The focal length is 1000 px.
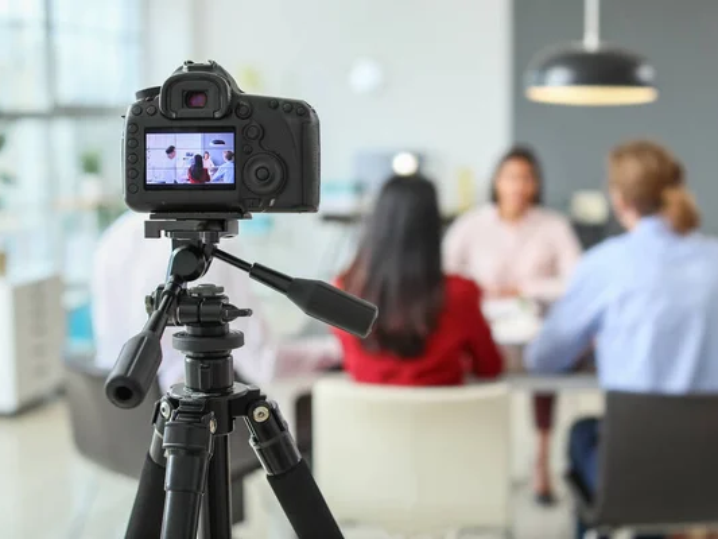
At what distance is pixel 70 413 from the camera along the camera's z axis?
2562 mm

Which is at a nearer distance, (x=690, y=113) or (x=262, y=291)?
(x=262, y=291)

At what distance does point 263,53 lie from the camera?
275 inches

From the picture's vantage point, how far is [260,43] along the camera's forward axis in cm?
697

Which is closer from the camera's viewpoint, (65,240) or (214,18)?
(65,240)

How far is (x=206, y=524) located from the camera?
115cm

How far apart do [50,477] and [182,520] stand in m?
3.16

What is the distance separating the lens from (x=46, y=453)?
4.24 m

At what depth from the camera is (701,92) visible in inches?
249

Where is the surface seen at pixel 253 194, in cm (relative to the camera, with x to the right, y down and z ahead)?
(-11, -8, 107)

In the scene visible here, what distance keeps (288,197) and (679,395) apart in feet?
4.67

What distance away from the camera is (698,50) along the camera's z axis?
20.7 feet

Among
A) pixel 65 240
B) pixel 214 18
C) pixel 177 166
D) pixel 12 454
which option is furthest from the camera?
pixel 214 18

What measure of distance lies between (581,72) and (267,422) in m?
2.55

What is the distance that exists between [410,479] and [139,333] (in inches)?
53.9

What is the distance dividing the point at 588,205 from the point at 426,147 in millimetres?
1215

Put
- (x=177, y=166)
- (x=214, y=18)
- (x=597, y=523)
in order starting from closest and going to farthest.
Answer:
(x=177, y=166) < (x=597, y=523) < (x=214, y=18)

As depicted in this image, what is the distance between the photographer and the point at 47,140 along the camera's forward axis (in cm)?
570

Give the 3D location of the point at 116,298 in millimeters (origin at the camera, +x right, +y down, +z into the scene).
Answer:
(-626, 75, 2581)

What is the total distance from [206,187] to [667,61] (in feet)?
19.1

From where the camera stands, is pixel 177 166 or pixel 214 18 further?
pixel 214 18

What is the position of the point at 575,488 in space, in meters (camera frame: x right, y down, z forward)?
(0.55, 0.55, 2.53)

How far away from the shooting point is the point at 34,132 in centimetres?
561
